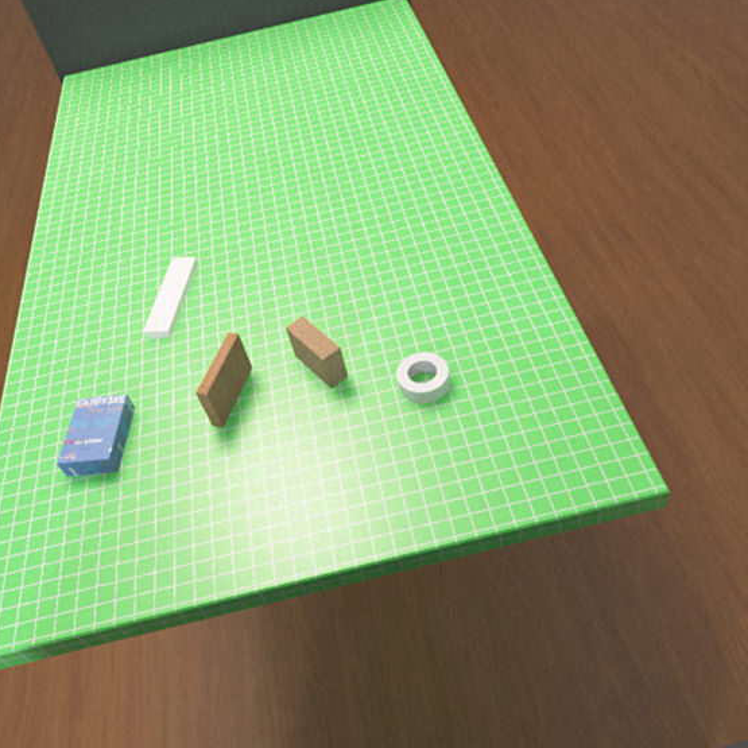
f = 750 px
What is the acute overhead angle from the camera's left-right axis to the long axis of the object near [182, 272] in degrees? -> 85 deg.
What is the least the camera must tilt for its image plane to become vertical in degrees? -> 49 deg.
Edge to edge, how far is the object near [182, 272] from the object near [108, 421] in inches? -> 4 inches.
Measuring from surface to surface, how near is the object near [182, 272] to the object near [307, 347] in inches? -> 7 inches.
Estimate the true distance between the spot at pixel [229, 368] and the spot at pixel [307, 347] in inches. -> 3 inches.
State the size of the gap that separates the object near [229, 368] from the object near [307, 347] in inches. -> 2 inches.
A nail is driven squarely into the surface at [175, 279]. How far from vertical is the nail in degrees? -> 0 deg.
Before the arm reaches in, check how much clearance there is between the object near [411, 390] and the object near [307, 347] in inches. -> 2 inches.
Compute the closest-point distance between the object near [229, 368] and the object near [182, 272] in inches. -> 4 inches.
